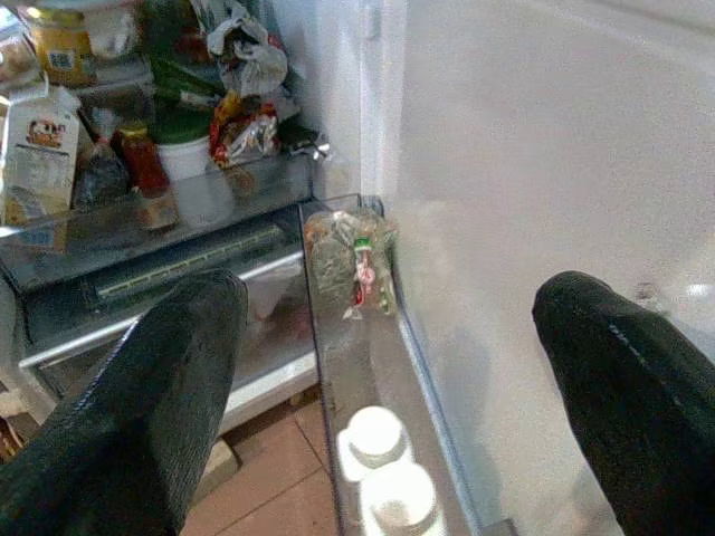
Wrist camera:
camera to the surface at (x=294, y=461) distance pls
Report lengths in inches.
About 32.7 inches.
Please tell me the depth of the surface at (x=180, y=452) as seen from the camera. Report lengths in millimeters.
About 68 millimeters.
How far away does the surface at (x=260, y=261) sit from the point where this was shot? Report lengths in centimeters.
About 69.5 centimeters.
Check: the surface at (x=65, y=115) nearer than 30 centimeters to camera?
No.
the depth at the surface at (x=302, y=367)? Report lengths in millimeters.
About 846 millimeters.
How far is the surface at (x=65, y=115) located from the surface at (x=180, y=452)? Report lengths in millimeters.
About 606 millimeters.
